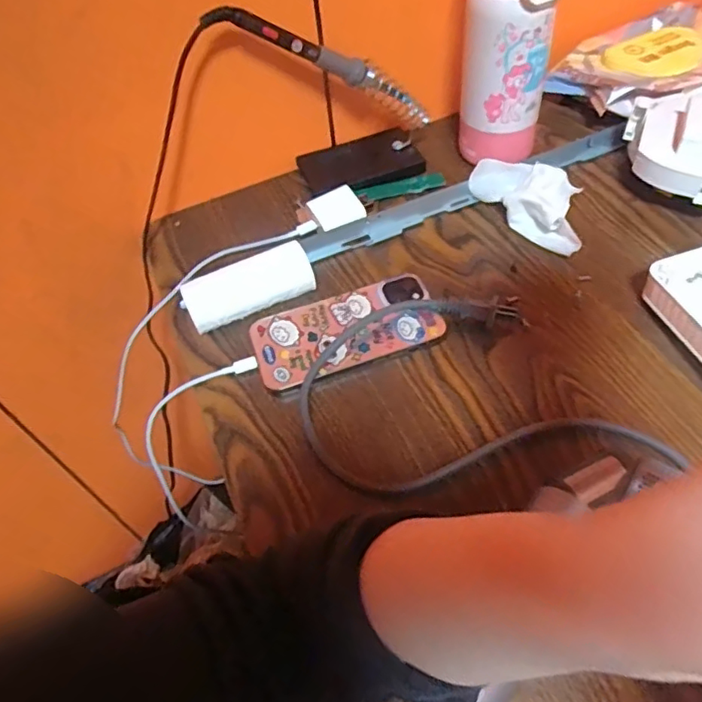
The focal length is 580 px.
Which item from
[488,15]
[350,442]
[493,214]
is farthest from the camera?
[493,214]

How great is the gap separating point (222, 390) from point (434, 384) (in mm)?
160

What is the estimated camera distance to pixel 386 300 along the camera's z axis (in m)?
0.468

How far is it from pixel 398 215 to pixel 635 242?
20.3 cm

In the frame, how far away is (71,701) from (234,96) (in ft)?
1.517

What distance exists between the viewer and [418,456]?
0.389m

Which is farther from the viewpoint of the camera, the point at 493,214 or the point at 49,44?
the point at 493,214

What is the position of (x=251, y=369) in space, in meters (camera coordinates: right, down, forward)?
(-0.077, 0.014, 0.452)

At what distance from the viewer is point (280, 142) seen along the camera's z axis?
572 mm

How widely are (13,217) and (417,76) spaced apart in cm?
40.2

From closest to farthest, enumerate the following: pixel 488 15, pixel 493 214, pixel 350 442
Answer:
pixel 350 442
pixel 488 15
pixel 493 214

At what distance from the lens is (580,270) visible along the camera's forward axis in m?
0.476

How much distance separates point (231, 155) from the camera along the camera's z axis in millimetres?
561

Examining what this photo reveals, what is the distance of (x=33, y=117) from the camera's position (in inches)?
17.84

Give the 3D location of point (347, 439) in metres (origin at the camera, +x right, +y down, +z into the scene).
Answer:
(-0.002, 0.061, 0.402)

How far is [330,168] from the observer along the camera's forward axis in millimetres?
583

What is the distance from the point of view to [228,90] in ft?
1.676

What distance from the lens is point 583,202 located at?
0.522 meters

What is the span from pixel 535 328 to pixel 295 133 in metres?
0.306

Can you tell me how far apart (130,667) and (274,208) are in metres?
0.411

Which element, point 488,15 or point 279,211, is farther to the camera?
point 279,211

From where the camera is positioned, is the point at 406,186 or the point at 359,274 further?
the point at 406,186

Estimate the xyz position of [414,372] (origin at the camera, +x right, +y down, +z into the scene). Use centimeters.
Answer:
(4.8, 1.6, 43.4)
